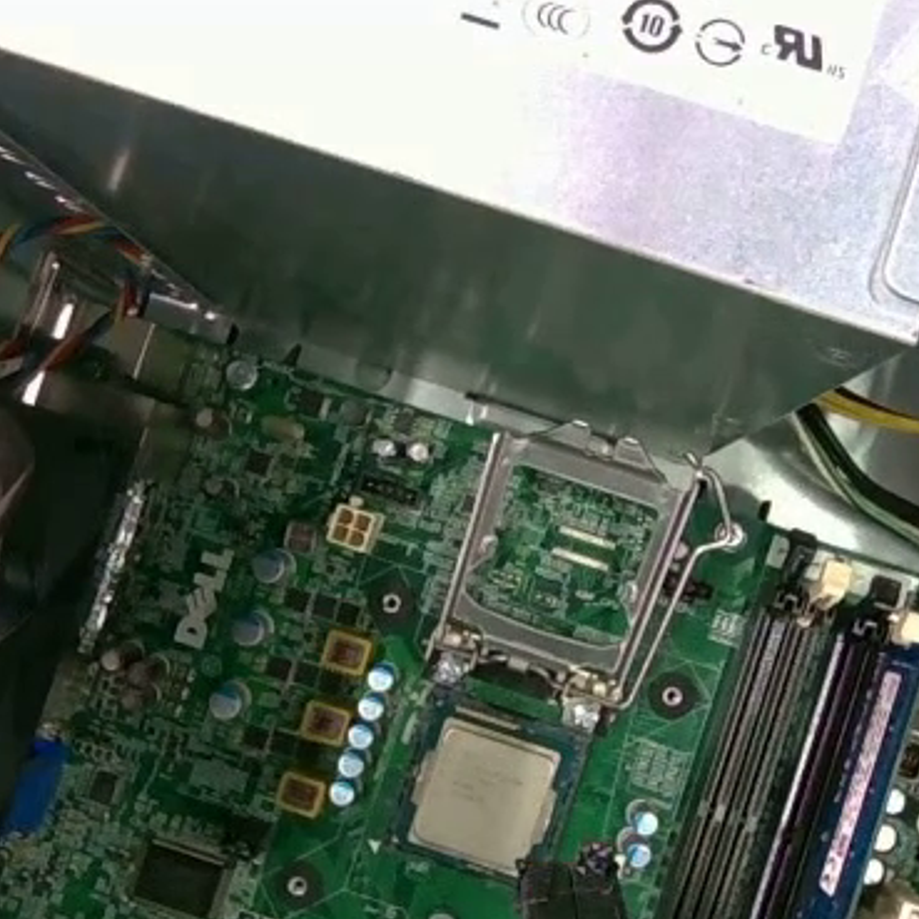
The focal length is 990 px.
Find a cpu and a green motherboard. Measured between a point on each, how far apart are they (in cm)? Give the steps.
Cpu: at (481, 795), depth ~ 24.6 cm
Green motherboard: at (240, 651), depth ~ 25.3 cm
Gap in the image plane ~ 7.2 cm
Depth gap = 25.3 - 24.6 = 0.7 cm
Total distance = sqrt(gap in the image plane**2 + depth gap**2) = sqrt(7.2**2 + 0.7**2) = 7.2 cm
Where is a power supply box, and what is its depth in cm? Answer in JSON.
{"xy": [466, 128], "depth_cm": 11.5}
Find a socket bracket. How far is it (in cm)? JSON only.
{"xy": [574, 549], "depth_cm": 25.5}
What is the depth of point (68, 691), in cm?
25.1
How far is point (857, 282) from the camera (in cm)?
11.3
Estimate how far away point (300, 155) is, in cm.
11.9
